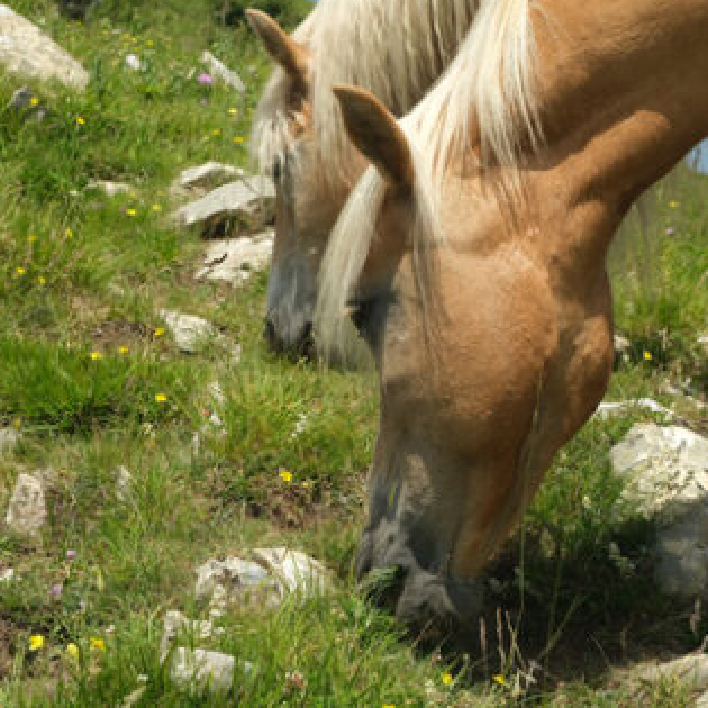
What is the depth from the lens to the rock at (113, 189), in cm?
650.4
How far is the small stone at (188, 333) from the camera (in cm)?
525.4
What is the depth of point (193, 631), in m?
2.838
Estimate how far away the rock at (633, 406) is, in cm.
462.9
